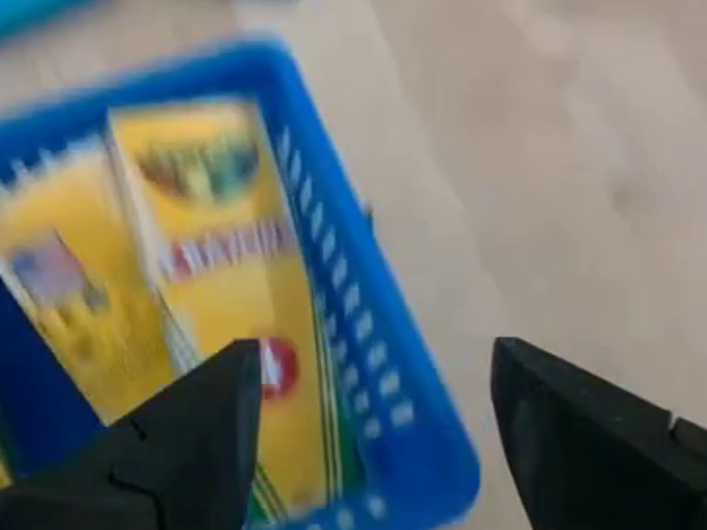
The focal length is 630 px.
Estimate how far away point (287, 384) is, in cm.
14.7
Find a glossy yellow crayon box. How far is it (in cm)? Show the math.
Location: (205, 195)
Edges: (178, 104), (298, 509)
Span in pixels = √((298 − 178)² + (509 − 104)²) = 422 px
Physical span ≈ 9.8 cm
Depth = focal length × physical span / span in pixels = 630 × 9.8 / 422 = 14.6 cm
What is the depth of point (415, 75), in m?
0.217
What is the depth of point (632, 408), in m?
0.077
